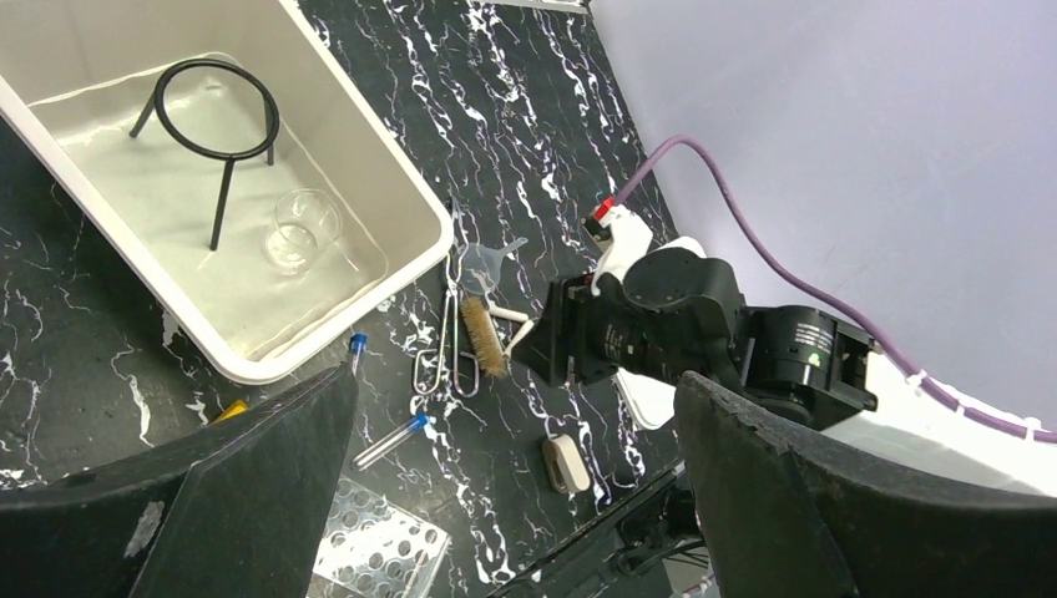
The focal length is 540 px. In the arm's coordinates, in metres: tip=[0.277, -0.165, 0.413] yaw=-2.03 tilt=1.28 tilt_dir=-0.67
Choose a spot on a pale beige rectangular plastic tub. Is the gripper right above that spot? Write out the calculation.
Pale beige rectangular plastic tub: at (90, 50)
Spot straight below the gripper: (248, 448)
Error right in the image ≈ -0.162 m
Error up in the image ≈ 0.271 m
Image right, in the arm's axes = (cos(yaw), sin(yaw)) = (cos(-2.03), sin(-2.03)) = (-0.443, -0.896)
Image up, in the arm's axes = (-sin(yaw), cos(yaw)) = (0.896, -0.443)
Move = error right × image right + error up × image up = -0.162 × (-0.443, -0.896) + 0.271 × (0.896, -0.443) = (0.315, 0.025) m
Goal = tip + move = (0.277, -0.165) + (0.315, 0.025) = (0.592, -0.140) m
Distance to move = √(0.315² + 0.025²) = 0.316 m
Lined up (within 0.02 m)? 0.316 ≥ 0.02, so no
